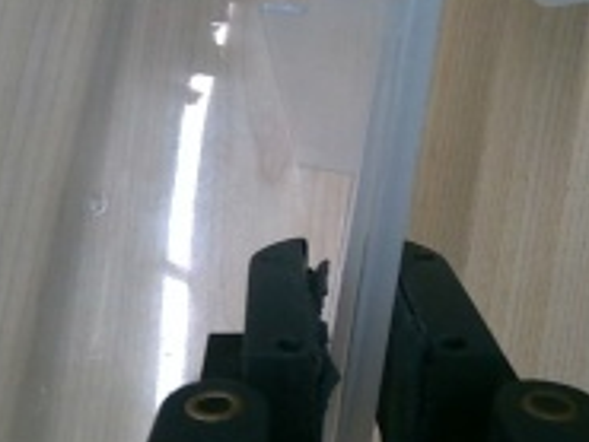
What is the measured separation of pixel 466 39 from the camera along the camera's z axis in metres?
0.191

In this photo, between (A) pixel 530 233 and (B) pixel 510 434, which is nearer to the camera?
(B) pixel 510 434

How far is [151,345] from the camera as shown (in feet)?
0.599

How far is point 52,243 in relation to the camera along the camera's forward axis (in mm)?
188

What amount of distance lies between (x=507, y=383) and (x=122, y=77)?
5.90 inches

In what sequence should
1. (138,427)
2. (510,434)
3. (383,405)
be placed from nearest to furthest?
(510,434)
(383,405)
(138,427)

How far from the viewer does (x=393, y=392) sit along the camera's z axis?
0.086m

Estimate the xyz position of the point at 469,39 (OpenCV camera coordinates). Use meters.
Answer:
(0.047, -0.049, 0.191)

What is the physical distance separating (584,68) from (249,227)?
0.098 metres

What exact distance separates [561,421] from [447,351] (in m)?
0.014

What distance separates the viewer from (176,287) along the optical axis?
184 millimetres

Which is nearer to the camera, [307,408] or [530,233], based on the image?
[307,408]

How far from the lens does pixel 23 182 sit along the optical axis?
19.1 centimetres

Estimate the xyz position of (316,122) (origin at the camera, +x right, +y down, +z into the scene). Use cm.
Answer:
(0.6, -2.6, 18.8)

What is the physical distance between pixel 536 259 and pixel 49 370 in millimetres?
132

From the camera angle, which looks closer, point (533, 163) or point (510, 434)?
point (510, 434)

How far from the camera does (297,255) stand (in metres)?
0.107

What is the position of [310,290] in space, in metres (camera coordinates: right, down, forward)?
(0.002, 0.010, 0.095)

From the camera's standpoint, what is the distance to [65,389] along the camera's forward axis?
0.596ft

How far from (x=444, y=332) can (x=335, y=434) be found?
0.019 meters

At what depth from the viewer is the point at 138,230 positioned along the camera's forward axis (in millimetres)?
187

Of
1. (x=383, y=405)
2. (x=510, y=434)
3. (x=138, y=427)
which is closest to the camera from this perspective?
(x=510, y=434)

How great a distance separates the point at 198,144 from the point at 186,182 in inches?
0.44
